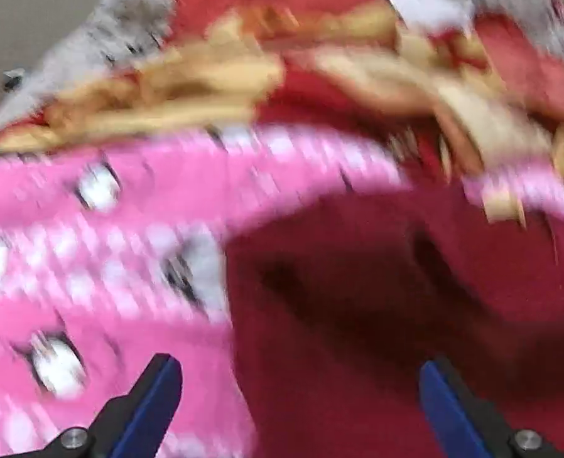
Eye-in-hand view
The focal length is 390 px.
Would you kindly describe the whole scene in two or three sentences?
A dark red piece of cloth lies on a pink fabric printed with penguins and pale spots. Behind them is a bunched-up fabric in red, tan and cream, with some greyish material at the top corners. Two gripper fingers reach in from the bottom edge, and the image is blurred.
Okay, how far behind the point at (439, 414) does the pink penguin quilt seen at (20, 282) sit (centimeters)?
~13.5 cm
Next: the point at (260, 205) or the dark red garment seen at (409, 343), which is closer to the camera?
The dark red garment seen at (409, 343)
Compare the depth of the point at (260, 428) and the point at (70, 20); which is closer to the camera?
The point at (260, 428)
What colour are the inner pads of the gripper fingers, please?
Blue.
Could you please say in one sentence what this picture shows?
It is a blurry view of a dark red cloth lying on a patterned pink fabric, with more colourful fabric behind and two gripper fingers at the bottom.
